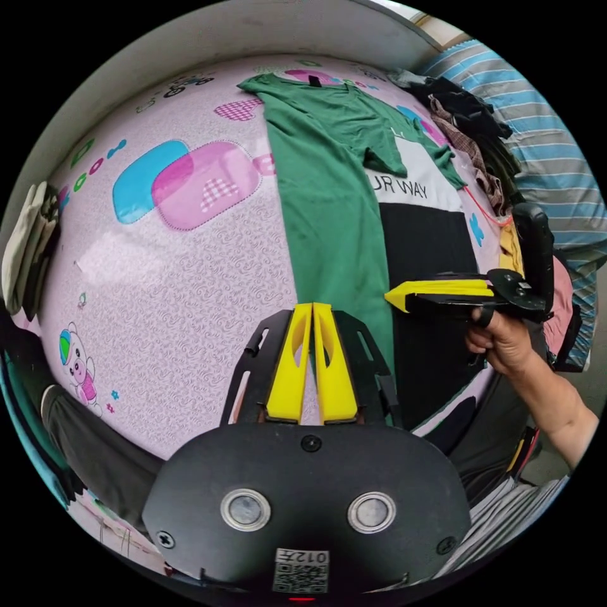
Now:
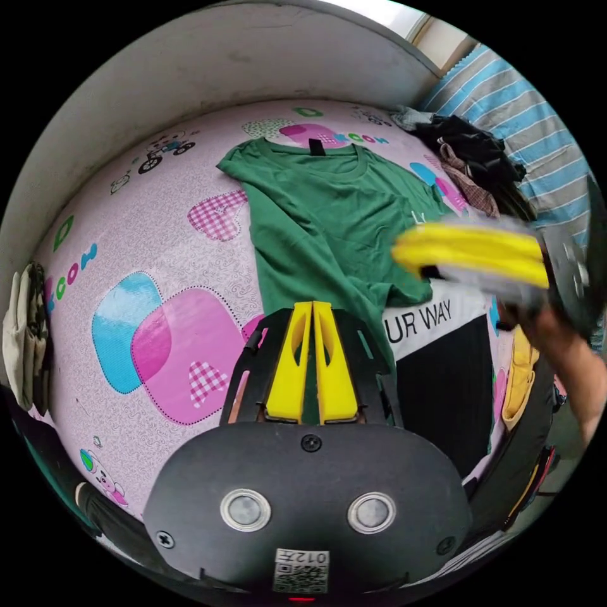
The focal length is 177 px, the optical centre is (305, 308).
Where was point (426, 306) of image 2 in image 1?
[402, 181]
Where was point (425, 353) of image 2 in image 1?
[404, 208]
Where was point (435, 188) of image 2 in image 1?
[416, 122]
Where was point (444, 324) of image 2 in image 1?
[420, 199]
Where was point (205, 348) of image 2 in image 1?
[221, 170]
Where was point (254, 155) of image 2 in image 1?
[265, 83]
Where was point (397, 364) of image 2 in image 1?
[379, 204]
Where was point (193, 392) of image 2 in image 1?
[204, 201]
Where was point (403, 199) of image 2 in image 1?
[384, 118]
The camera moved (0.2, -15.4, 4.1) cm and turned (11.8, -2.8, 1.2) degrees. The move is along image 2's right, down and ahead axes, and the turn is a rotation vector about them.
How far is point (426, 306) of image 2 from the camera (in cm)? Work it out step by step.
In image 1: (402, 181)
Lens distortion: too large to triangulate
Depth by eye ≈ 19.6 cm
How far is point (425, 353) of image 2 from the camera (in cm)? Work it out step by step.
In image 1: (404, 208)
Lens distortion: too large to triangulate
Depth by eye ≈ 18.2 cm
